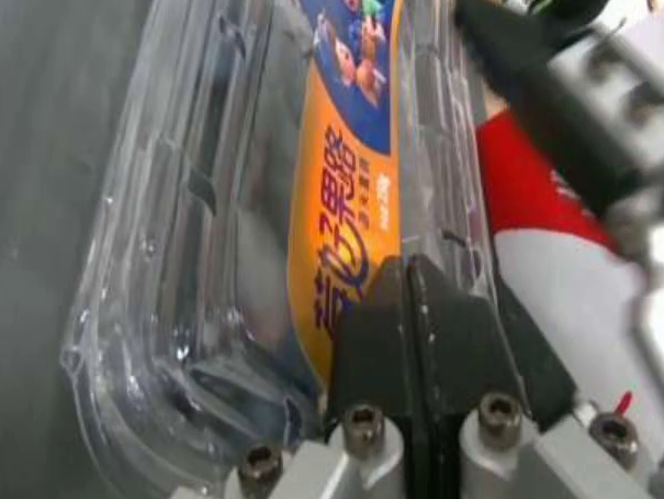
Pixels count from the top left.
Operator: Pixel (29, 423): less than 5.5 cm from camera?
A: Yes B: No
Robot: B
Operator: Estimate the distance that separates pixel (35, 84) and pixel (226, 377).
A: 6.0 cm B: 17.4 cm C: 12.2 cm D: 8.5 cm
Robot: A
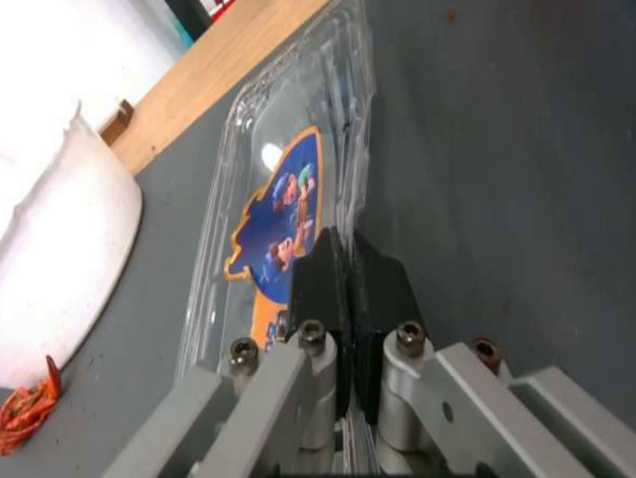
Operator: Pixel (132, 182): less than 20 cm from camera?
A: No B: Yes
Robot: A
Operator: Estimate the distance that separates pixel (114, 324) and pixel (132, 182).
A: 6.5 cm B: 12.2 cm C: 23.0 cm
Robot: B
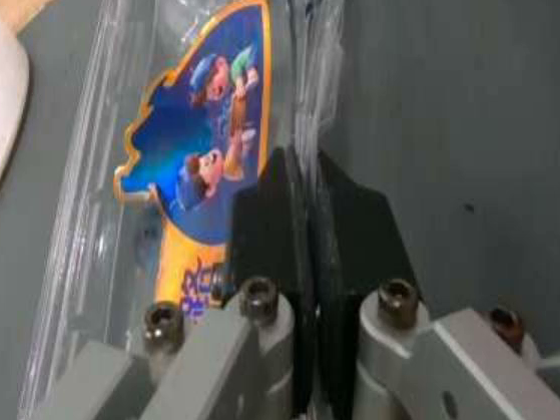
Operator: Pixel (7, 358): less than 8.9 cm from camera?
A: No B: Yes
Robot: A
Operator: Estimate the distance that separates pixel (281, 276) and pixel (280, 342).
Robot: 1.2 cm.
